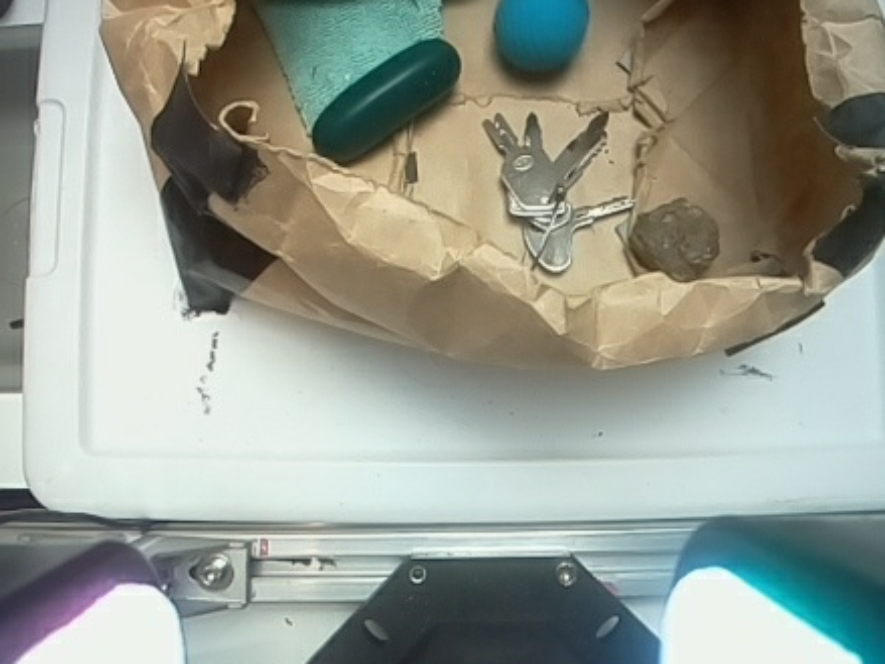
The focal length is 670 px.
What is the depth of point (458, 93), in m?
0.277
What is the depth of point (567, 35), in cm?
26.2
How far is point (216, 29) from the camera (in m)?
0.194
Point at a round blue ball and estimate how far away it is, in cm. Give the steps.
Pixel: (543, 23)
Edge pixels: (494, 23), (587, 23)
Apparent size = 587 - 494 = 93 px
Actual size ~ 3.7 cm
Depth = focal length * actual size / apparent size = 670 * 3.7 / 93 = 26.7 cm
